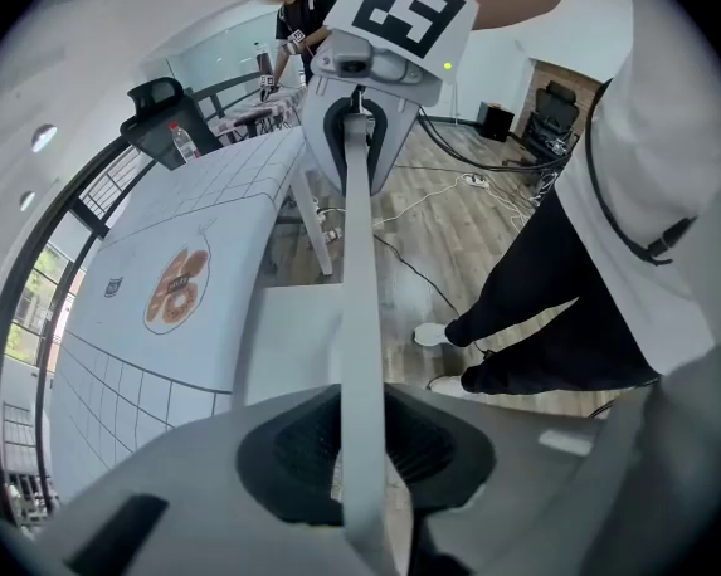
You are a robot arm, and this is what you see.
### For this image, determine the depth of the spot at <451, 193>.
(A) 284.9 centimetres (B) 556.5 centimetres (C) 145.9 centimetres
(C)

### Between the spot at <459, 247> and the spot at <364, 306>, which is nearer the lens?
(A) the spot at <364, 306> (B) the spot at <459, 247>
(A)

### Say the depth of the spot at <331, 242>.
(A) 79.3 centimetres (B) 32.5 centimetres (C) 123.9 centimetres (D) 50.7 centimetres
(C)

### In this picture, how far from the camera is the spot at <435, 239>?
(A) 121.4 centimetres (B) 78.9 centimetres
(A)

### How far from the camera would you say the spot at <394, 252> is?
(A) 78.8 centimetres (B) 117.8 centimetres (C) 176.2 centimetres
(B)

### Give the depth of the spot at <485, 387> relative to the camera.
(A) 57.5 centimetres (B) 110.7 centimetres
(A)

### Compute the norm of the vector from the spot at <435, 239> to the spot at <451, 193>.
(A) 61.0 centimetres (B) 124.5 centimetres (C) 517.4 centimetres (D) 253.8 centimetres
(A)

